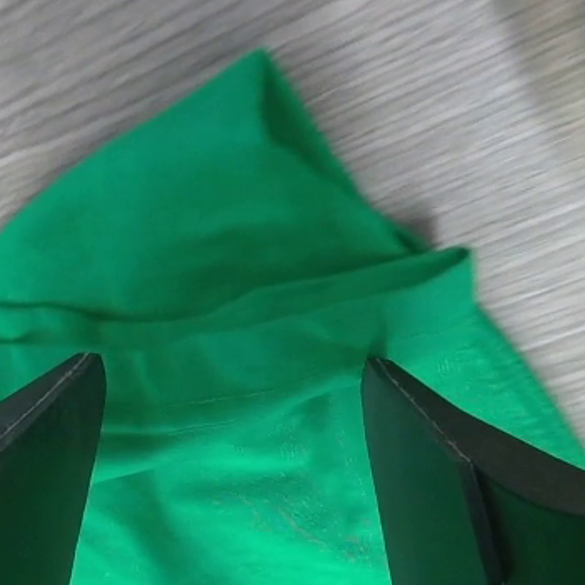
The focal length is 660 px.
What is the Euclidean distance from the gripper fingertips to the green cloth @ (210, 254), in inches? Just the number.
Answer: 1.2
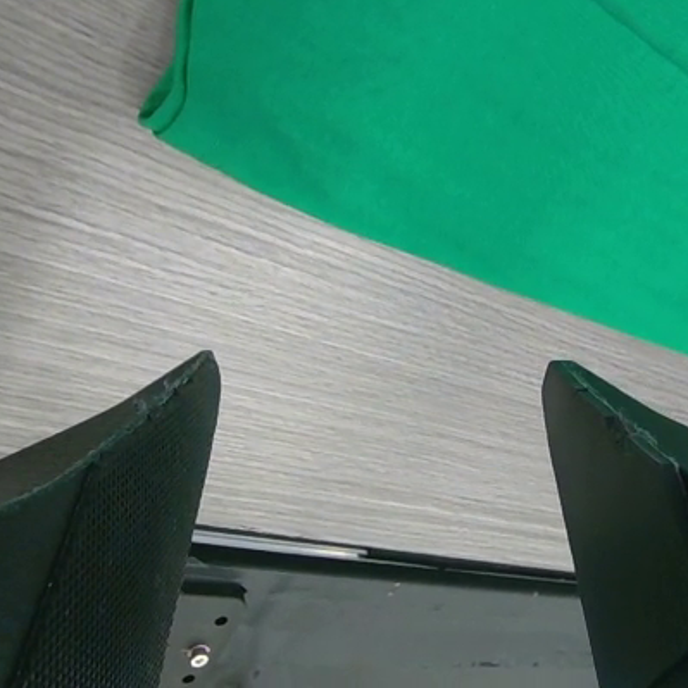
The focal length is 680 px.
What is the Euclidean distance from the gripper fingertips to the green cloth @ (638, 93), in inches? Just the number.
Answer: 7.7
